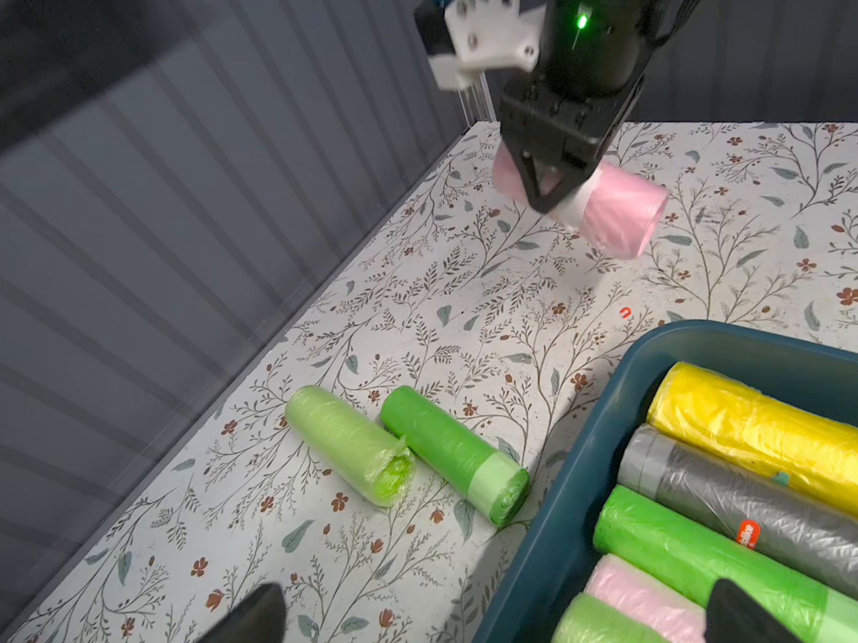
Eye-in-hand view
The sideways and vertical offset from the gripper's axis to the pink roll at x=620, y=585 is 2.9 in to the right and 5.1 in down.
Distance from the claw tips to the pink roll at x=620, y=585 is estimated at 7.1 in.
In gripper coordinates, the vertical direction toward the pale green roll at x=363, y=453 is down.
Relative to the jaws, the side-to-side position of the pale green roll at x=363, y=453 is 4.2 in to the left.
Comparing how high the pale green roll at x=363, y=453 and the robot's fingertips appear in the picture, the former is higher.
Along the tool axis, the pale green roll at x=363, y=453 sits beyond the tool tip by 8.6 in.
